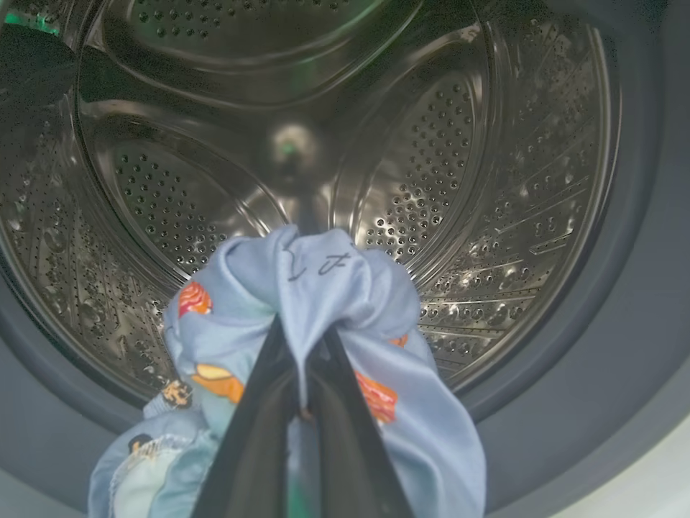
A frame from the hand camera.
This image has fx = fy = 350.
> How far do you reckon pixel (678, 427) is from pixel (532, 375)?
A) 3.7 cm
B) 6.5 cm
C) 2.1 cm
B
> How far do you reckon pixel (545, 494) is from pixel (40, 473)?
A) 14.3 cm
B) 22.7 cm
B
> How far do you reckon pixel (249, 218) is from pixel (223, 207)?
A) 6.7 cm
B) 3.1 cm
B
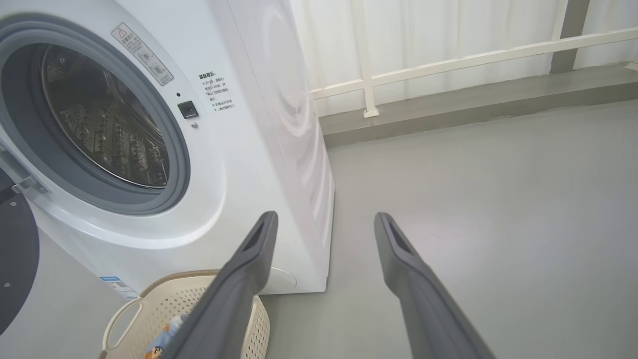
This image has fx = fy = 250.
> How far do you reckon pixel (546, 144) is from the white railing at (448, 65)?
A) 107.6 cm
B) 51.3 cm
B
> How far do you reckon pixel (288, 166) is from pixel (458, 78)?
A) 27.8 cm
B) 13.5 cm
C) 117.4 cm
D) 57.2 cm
C
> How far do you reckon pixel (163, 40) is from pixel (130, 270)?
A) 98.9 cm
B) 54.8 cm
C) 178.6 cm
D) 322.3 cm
B
